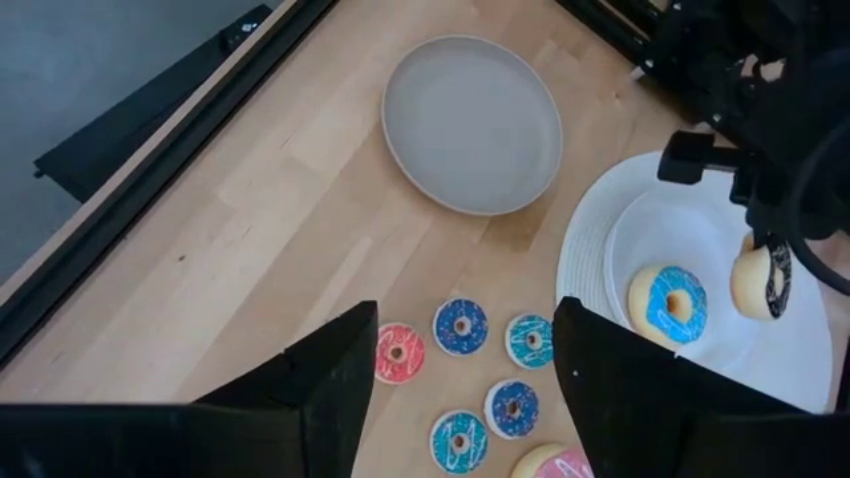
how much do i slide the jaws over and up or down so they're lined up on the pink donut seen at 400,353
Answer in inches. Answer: 1.4 inches left / 5.9 inches down.
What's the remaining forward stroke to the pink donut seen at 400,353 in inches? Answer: About 8.1 inches.
